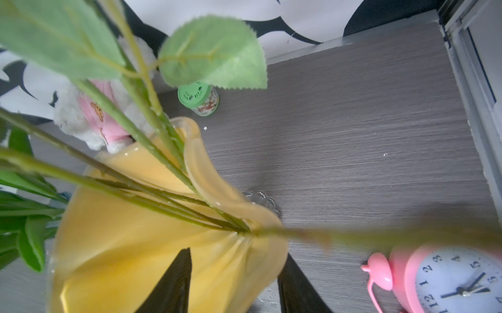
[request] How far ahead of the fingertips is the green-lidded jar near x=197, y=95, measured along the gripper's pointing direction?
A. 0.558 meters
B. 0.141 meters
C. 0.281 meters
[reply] C. 0.281 meters
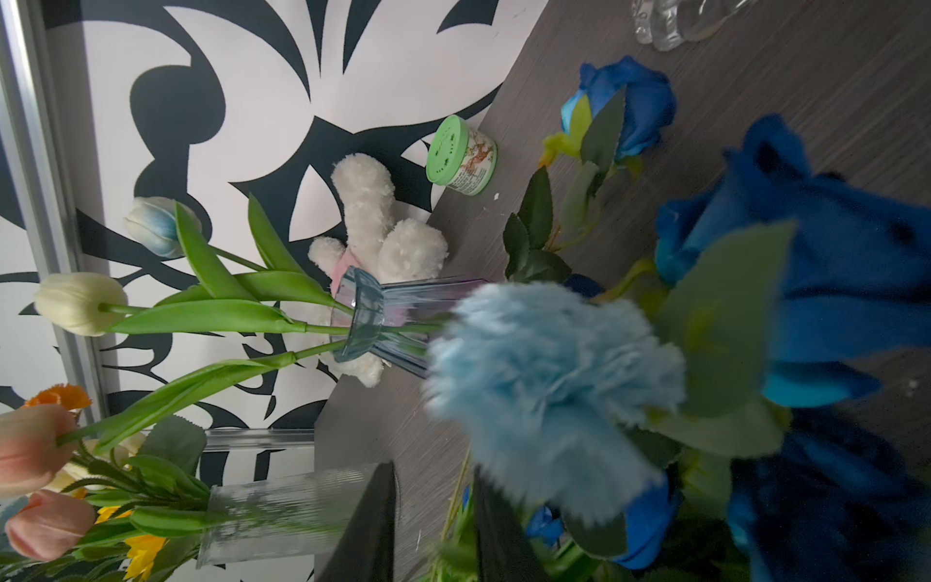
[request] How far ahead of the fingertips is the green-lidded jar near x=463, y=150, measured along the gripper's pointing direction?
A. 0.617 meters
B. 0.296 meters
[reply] B. 0.296 meters
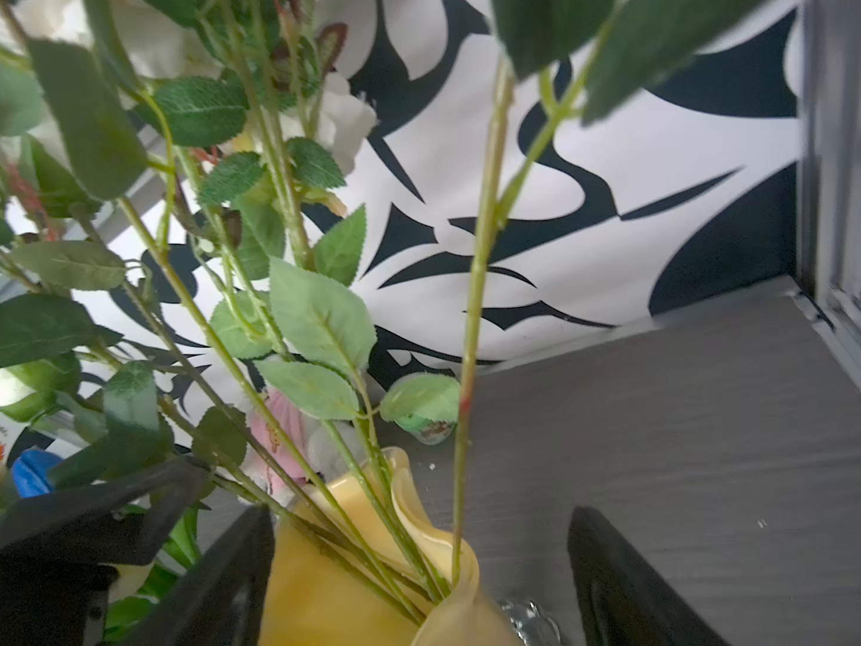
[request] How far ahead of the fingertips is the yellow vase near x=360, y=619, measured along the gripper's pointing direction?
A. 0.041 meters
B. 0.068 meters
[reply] B. 0.068 meters
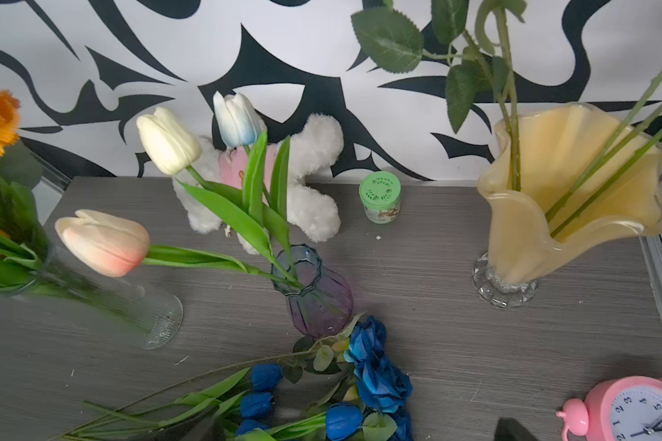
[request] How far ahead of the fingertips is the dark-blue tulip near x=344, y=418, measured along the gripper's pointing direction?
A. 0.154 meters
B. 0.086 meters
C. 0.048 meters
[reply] A. 0.154 meters
